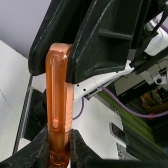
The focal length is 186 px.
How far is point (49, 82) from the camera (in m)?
0.093
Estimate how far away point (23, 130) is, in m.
0.530
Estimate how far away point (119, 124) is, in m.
1.021
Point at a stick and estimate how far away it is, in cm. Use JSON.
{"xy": [58, 90], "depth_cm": 9.4}
